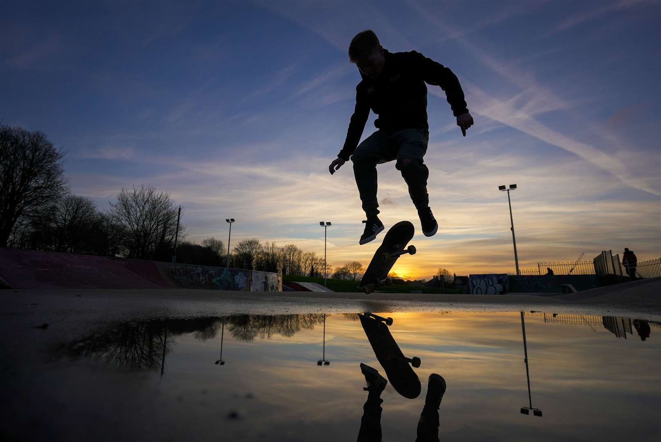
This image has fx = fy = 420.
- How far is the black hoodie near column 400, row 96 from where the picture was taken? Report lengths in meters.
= 2.787
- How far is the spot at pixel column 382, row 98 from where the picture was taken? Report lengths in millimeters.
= 2824
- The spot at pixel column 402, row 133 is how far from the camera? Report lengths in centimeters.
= 275.0
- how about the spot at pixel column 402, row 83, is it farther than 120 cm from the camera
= Yes
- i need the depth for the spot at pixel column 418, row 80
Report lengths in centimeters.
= 280.2
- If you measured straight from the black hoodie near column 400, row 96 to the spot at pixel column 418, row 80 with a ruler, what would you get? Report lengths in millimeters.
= 171
